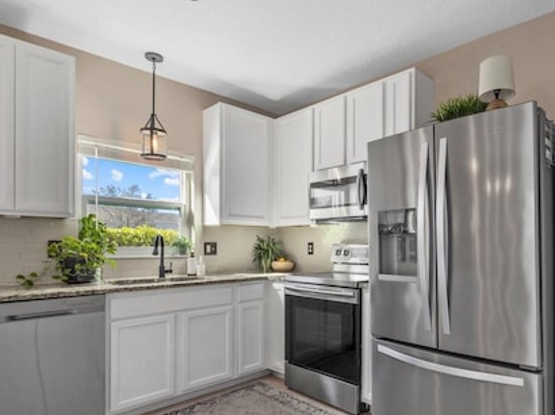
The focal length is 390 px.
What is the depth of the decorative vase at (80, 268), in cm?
263.6
